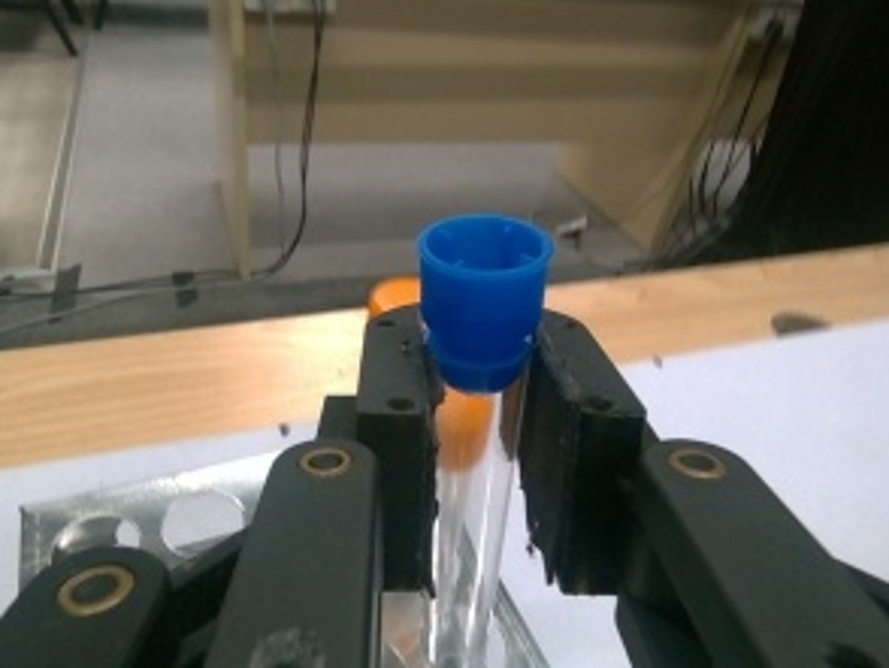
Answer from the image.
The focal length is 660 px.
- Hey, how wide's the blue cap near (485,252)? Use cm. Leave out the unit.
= 1.7
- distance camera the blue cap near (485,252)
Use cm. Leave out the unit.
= 10.1
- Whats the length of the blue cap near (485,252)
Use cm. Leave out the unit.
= 2.7
